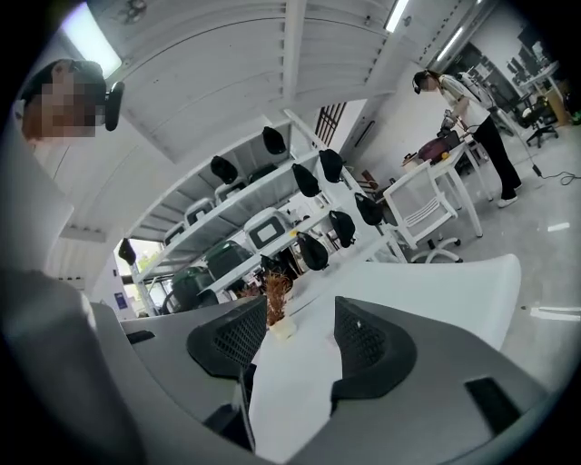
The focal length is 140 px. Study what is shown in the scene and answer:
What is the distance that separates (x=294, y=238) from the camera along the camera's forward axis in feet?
2.866

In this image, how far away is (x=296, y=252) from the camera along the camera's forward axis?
9.414ft

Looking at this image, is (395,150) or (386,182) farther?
(386,182)

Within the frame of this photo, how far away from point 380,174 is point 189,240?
18.196 feet

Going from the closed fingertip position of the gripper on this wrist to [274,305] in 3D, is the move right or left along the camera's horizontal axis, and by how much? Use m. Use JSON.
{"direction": "left", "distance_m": 0.072}

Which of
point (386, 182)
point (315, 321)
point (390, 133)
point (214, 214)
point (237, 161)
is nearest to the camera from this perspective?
point (315, 321)

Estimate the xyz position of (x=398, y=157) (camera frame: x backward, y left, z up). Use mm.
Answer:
(-3301, -3182, 2280)

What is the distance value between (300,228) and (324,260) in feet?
0.832

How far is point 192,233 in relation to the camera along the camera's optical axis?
85.0 centimetres

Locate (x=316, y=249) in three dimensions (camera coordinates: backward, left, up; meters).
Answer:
(-0.823, -0.129, -0.107)

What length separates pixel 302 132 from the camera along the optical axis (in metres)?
1.089

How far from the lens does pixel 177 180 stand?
1.491 metres

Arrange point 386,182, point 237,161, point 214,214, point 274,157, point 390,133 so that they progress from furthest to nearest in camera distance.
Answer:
point 386,182
point 390,133
point 274,157
point 237,161
point 214,214

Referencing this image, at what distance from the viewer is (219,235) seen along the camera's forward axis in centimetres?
128.8

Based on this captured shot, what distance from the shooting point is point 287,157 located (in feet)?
5.239

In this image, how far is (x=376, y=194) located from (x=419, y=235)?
168.8cm

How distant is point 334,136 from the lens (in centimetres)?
393.9

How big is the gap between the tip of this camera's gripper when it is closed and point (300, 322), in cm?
55.2

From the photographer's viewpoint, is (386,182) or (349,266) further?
(386,182)

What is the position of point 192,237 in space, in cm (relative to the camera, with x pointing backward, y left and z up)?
(-90.0, 78.7, -4.3)

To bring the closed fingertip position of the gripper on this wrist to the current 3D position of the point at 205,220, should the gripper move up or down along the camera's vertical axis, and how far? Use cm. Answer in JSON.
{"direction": "up", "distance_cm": 13.4}

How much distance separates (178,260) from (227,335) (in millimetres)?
1508

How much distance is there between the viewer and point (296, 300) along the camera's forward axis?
2.874ft

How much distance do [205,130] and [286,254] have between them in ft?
8.487

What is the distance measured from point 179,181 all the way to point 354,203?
1.629m

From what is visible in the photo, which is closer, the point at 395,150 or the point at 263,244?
the point at 263,244

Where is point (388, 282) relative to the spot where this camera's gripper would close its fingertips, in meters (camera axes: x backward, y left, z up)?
(-0.301, -0.330, -0.125)
